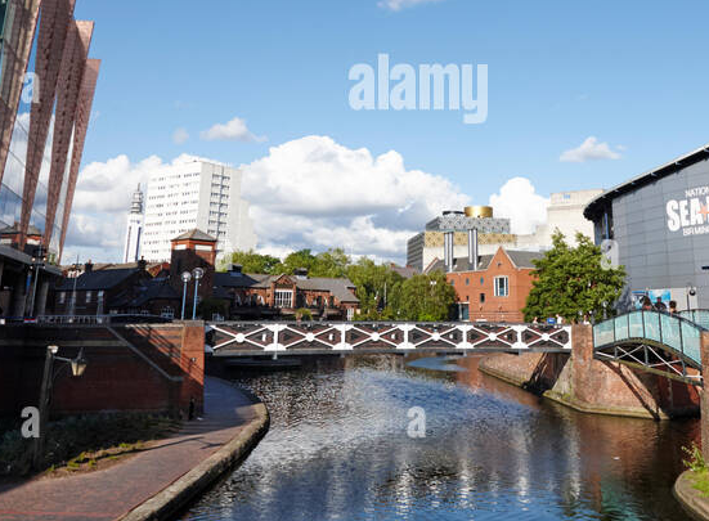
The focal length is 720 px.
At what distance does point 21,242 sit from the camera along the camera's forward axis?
53867 mm

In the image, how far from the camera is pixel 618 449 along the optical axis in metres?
32.3

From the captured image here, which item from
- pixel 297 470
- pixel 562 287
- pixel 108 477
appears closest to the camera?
pixel 108 477

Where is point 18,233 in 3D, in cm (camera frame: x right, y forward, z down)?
(-2312, 5326, -233)

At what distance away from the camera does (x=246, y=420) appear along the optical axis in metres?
37.6

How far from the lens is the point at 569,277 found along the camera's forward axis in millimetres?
50687

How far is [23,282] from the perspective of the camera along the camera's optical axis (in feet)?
189

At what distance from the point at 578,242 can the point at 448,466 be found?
28.2 meters

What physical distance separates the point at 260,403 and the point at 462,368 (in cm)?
3542

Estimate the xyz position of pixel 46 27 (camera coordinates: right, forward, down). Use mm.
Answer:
(-22843, 54615, -17756)

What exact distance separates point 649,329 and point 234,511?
20.3 meters

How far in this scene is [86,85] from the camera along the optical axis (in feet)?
254

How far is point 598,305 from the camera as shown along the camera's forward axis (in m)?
49.7

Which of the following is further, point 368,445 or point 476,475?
point 368,445

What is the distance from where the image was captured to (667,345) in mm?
32134

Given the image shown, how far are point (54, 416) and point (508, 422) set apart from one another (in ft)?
73.9

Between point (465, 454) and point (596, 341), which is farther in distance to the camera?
point (596, 341)

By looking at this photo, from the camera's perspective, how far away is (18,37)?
153ft

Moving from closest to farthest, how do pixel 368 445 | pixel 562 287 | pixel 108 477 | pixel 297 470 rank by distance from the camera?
pixel 108 477
pixel 297 470
pixel 368 445
pixel 562 287

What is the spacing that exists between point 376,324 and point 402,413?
5442 millimetres

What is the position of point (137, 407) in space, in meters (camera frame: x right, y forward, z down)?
(-9.80, 36.04, 6.43)

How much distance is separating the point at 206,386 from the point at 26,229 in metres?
18.0
